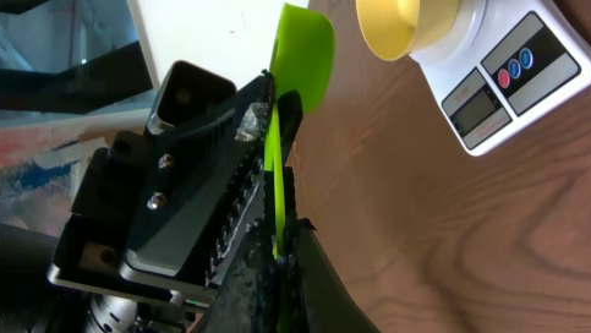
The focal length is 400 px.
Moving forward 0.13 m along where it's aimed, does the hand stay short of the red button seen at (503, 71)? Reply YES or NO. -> YES.
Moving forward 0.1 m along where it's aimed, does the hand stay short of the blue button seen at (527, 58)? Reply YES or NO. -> YES.
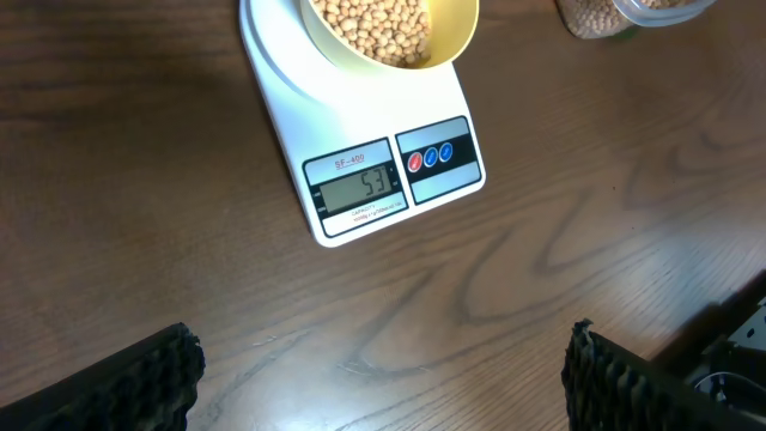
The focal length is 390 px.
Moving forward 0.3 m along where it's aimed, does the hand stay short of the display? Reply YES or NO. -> NO.
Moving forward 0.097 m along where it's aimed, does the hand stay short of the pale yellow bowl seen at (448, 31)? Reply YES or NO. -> YES.
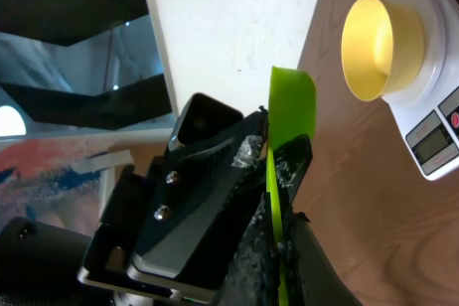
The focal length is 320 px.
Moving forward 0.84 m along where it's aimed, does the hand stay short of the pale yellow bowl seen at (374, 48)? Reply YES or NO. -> NO.
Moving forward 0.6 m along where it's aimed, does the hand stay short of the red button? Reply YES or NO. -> NO.
